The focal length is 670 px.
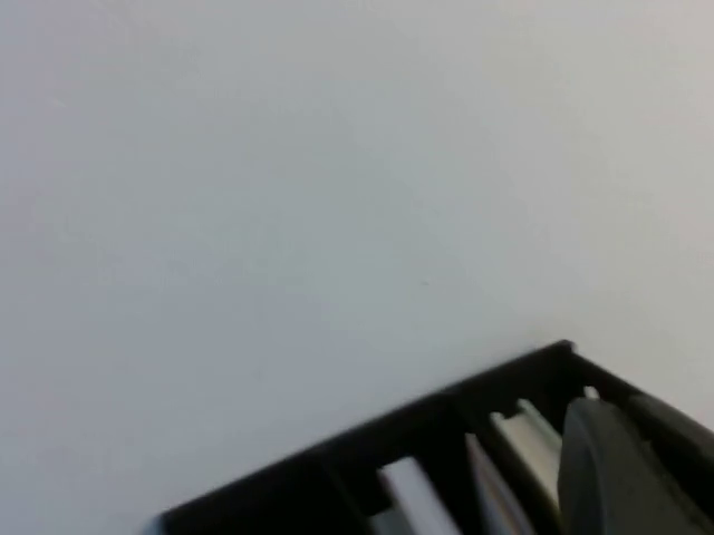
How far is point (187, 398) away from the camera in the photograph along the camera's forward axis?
1.040ft

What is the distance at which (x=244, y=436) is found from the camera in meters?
0.33

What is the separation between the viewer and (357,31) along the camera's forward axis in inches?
12.61

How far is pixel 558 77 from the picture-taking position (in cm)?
35.8

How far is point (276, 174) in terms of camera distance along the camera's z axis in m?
0.32

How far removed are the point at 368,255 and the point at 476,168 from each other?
0.239ft

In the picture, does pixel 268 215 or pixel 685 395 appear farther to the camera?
pixel 685 395

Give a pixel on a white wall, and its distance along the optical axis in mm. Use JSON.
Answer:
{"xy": [278, 166], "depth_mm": 317}

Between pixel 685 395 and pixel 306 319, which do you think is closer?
pixel 306 319

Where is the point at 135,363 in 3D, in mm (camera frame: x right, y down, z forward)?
(-97, 39, 304)

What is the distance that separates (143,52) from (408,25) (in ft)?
0.41

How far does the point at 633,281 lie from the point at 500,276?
9.9 cm

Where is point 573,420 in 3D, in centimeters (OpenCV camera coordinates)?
(3.5, 2.3, 10.8)

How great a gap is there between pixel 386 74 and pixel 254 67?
64 millimetres

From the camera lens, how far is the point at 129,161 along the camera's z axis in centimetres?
29.6

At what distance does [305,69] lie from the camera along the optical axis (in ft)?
1.03

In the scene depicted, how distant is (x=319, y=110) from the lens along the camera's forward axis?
12.64 inches
